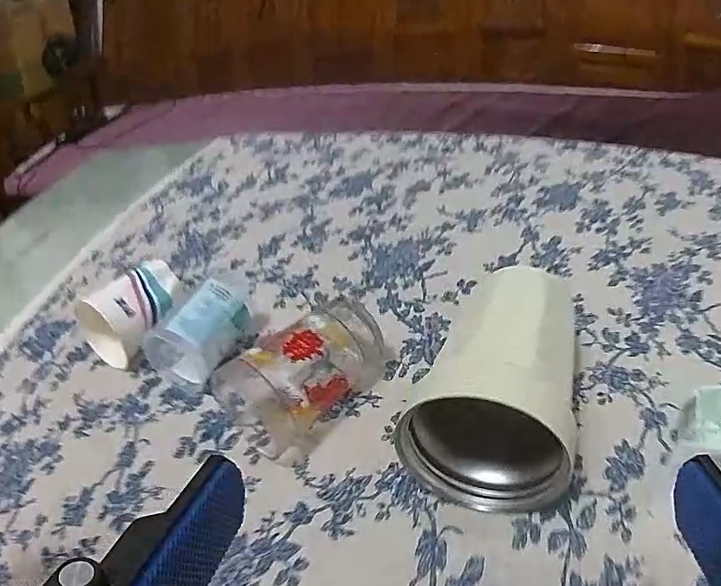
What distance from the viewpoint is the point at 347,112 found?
117.0cm

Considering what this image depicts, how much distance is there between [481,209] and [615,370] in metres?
0.24

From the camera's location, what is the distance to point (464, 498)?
0.28 metres

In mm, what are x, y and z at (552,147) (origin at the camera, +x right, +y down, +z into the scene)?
(233, -183, 616)

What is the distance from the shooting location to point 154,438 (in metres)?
0.37

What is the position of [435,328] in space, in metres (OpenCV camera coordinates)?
(0.057, 0.027, 0.401)

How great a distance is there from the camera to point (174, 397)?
0.40 meters

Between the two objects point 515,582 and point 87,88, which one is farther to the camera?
point 87,88

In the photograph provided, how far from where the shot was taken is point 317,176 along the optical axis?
0.66m

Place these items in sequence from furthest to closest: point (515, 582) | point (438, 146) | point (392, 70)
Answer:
point (392, 70) > point (438, 146) > point (515, 582)

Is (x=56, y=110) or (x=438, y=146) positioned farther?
(x=56, y=110)

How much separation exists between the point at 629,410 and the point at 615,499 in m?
0.07

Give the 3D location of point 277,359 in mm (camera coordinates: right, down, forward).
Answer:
(-51, 39, 319)

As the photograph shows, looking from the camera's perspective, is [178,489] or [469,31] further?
[469,31]

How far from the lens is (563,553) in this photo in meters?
0.24

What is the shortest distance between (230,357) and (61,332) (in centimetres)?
23.1

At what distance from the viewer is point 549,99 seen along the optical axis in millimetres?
1056

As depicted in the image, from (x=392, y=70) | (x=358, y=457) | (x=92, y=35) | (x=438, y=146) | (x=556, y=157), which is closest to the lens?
(x=358, y=457)

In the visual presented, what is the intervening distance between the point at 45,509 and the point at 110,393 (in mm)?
118

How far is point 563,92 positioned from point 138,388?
1062 mm

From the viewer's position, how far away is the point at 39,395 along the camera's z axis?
1.409 ft

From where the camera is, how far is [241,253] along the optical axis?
54.5 cm

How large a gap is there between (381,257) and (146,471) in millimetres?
276
